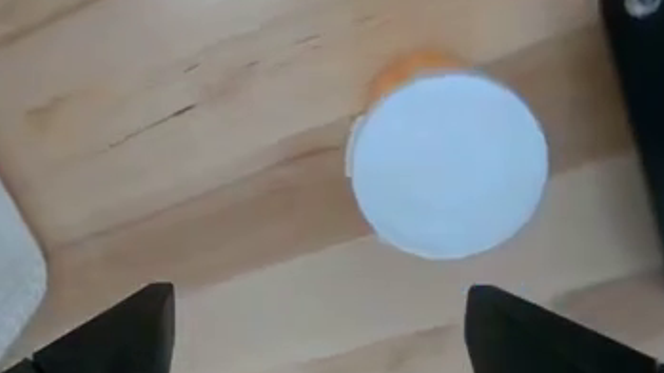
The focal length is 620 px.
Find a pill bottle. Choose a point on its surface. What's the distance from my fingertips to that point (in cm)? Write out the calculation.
Where the fingertips would meet: at (324, 310), depth ≈ 10.9 cm
Pill bottle: at (449, 160), depth ≈ 14.6 cm
Forward = object depth − fingertip depth = 14.6 − 10.9 = 3.7 cm
Right of the fingertips ≈ 3.3 cm
Down from the fingertips ≈ -2.9 cm
Total distance = √(forward² + right² + down²) = √(3.7² + 3.3² + (-2.9)²) = 5.7 cm
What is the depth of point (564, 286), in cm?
22.1
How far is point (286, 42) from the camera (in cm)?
20.6
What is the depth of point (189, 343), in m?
0.256
